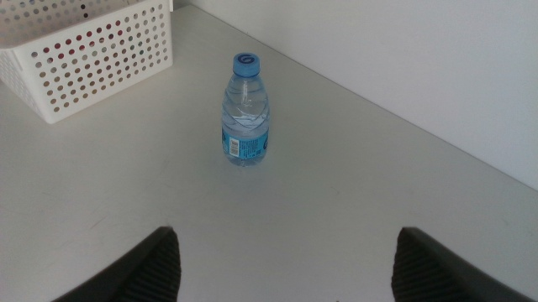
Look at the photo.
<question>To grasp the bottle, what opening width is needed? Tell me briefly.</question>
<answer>The width across the bottle works out to 0.062 m.</answer>
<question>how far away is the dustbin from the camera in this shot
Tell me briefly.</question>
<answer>In this image, the depth of the dustbin is roughly 0.559 m.</answer>
